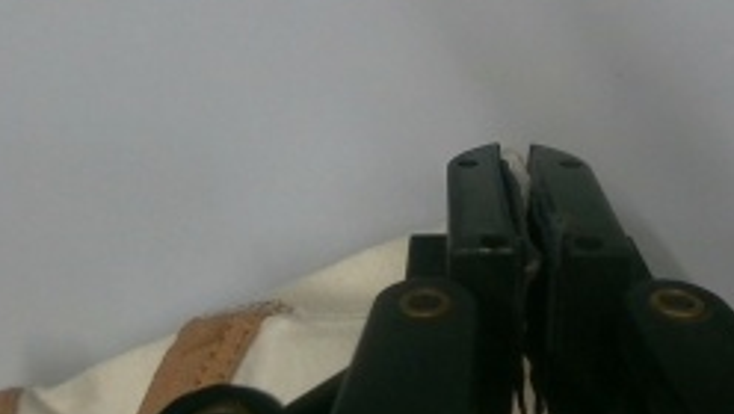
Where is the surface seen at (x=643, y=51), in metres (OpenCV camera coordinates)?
(0.062, -0.035, 0.136)

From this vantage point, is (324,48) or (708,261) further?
(324,48)

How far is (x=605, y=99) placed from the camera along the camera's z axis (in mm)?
133

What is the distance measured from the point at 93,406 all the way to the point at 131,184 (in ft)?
0.17

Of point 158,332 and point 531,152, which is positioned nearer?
point 531,152

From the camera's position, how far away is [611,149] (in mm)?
130

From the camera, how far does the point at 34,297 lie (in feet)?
0.45

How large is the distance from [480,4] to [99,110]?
8.9cm

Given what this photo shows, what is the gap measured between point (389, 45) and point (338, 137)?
25 millimetres

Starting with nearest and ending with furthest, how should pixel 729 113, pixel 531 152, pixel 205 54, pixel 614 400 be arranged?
pixel 614 400
pixel 531 152
pixel 729 113
pixel 205 54

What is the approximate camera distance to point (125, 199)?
0.14 metres

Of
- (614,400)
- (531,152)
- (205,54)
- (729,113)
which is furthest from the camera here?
(205,54)

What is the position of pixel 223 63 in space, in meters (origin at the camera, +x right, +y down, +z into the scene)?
(-0.032, -0.033, 0.150)

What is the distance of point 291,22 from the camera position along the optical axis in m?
0.15

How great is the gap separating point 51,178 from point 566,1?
12.0 cm

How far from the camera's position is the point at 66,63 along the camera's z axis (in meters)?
0.16

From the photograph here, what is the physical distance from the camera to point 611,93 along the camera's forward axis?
0.13 meters

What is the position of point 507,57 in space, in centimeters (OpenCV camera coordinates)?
(3.2, -3.4, 14.0)

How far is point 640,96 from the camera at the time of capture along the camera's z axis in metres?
0.13

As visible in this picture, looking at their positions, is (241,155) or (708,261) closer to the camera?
(708,261)

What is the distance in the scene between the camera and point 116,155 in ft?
0.48

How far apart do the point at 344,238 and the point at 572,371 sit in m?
0.06
